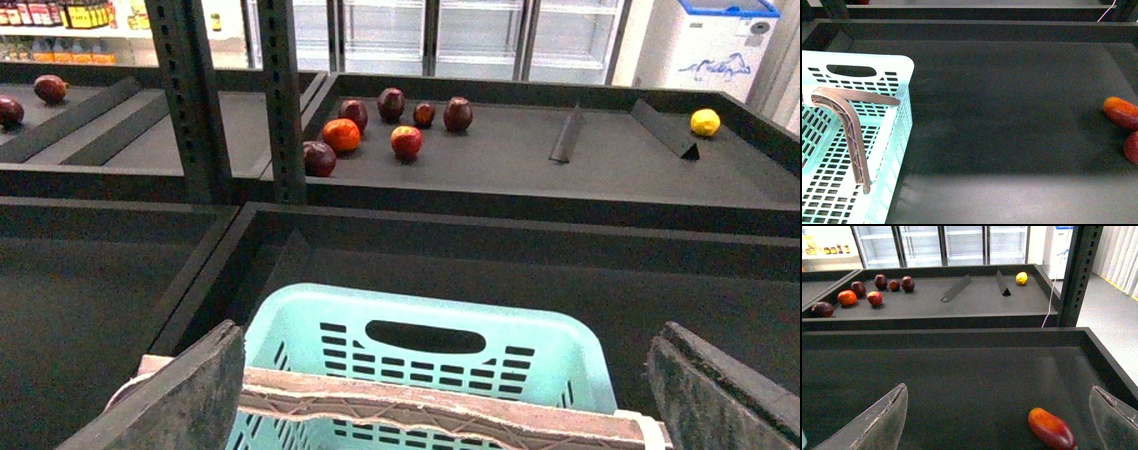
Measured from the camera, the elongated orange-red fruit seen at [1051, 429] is 0.472 m away.
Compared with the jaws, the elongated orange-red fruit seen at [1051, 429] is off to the right.
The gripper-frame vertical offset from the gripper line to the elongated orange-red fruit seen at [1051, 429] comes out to 0.326 m down.
